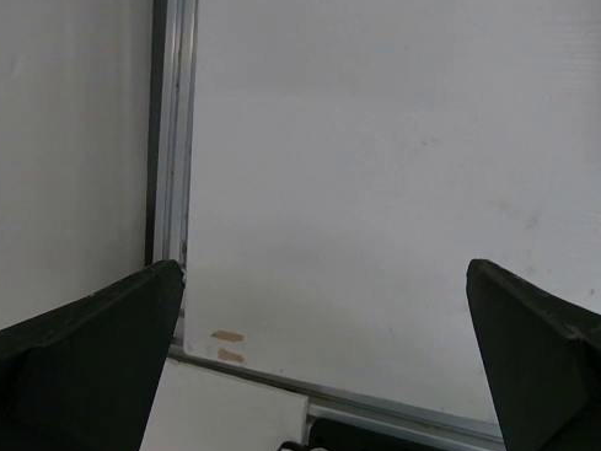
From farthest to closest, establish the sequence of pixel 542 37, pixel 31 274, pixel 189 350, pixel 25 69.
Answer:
pixel 189 350, pixel 31 274, pixel 25 69, pixel 542 37

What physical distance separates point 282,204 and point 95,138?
179 mm

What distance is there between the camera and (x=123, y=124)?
46.8cm

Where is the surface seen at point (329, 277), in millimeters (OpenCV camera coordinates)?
(25, 42, 395)

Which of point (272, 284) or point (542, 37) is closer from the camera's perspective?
point (542, 37)

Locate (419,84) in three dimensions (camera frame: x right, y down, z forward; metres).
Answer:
(0.088, -0.105, 0.348)

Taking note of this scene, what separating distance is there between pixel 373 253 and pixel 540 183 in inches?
5.27

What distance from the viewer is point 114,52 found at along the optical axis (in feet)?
1.446

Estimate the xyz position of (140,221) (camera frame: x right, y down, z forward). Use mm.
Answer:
(-164, -4, 511)

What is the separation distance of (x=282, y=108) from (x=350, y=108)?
5.8 centimetres

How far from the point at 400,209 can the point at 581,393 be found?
295mm

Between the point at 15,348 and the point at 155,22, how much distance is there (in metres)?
0.459

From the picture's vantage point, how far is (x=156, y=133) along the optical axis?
488mm

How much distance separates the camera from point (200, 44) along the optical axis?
0.409 metres

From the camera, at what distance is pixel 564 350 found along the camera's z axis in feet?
0.269

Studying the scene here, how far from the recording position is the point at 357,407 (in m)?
0.402

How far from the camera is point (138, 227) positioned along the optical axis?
0.511m

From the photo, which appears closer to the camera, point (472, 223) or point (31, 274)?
point (472, 223)

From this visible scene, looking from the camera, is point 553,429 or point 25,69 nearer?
point 553,429

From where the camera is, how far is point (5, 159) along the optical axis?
1.171ft

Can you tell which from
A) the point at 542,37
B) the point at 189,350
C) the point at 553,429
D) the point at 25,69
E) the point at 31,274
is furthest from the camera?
the point at 189,350

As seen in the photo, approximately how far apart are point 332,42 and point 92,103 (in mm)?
214

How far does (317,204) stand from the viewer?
1.280ft
